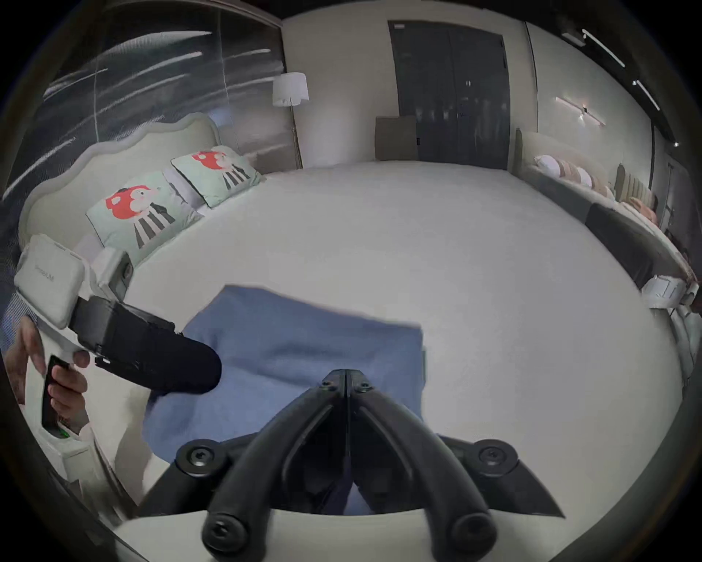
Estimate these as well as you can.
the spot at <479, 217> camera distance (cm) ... 39.7
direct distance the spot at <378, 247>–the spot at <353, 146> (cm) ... 256.6
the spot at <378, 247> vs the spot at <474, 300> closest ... spot at <474, 300>
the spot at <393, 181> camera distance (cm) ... 67.0
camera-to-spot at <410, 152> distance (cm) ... 150.8
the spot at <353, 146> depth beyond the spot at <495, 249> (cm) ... 198.2
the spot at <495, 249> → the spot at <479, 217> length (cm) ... 14.4
